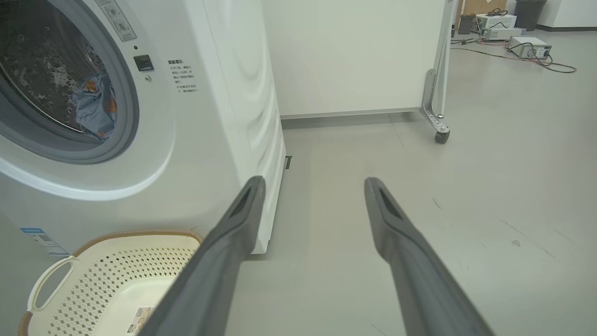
**Question:** distance from camera to the caster wheel seen at (x=441, y=136) in mm?
**Answer:** Roughly 922 mm

**Question:** what depth is the white panel seen at (x=352, y=42) at
Report lengths in mm.
**Answer:** Roughly 887 mm

**Question:** From the camera, how far is the point at (x=425, y=222) in mm?
**Answer:** Roughly 659 mm

**Question:** how far away is the point at (x=123, y=266) from the camera in this shot
Report lengths in mm.
**Answer:** Roughly 571 mm

**Question:** Ranking the point at (x=477, y=16) and the point at (x=122, y=275) by distance from the camera, which comes out farther?
**Answer:** The point at (x=477, y=16)

**Question:** how far the caster wheel seen at (x=441, y=136) from the white panel seen at (x=352, y=42)
Report lengths in mm.
**Answer:** Roughly 475 mm

**Question:** How far back from the lens is the point at (x=514, y=247) in mm?
**Answer:** Roughly 571 mm

**Question:** Find the distance between the point at (x=150, y=252) and the camera. Report lengths in mm.
**Answer:** Roughly 557 mm

